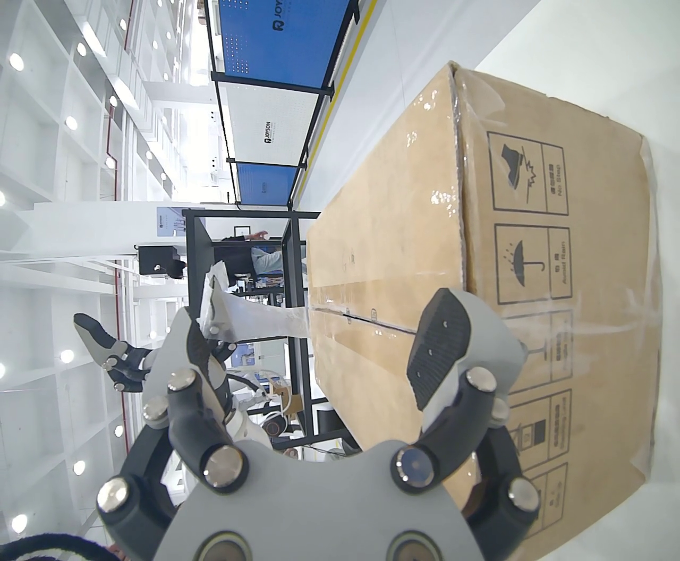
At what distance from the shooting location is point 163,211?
3.221m

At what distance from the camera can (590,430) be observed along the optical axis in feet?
0.435

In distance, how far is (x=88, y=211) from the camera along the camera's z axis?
3014mm

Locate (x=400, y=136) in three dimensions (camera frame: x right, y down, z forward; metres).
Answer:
(0.043, -0.086, 0.151)

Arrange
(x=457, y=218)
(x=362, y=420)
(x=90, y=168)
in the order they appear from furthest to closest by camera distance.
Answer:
(x=90, y=168) > (x=362, y=420) > (x=457, y=218)

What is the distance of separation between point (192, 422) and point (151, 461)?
0.052 ft

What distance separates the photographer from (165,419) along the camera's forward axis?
0.241 ft

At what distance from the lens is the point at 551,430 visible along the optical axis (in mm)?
126

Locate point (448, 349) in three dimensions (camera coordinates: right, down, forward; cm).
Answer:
(4.1, 2.4, 8.8)

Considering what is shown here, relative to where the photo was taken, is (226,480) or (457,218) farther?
(457,218)

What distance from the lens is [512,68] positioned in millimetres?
222

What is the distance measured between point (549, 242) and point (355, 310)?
0.155 m

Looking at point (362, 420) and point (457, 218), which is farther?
point (362, 420)

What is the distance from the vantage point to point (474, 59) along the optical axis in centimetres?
88.5

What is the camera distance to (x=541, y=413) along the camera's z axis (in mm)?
124

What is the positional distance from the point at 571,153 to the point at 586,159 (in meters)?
0.013

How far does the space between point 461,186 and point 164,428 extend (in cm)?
14.5

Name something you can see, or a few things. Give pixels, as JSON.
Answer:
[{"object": "clear tape strip", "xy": [265, 321]}]
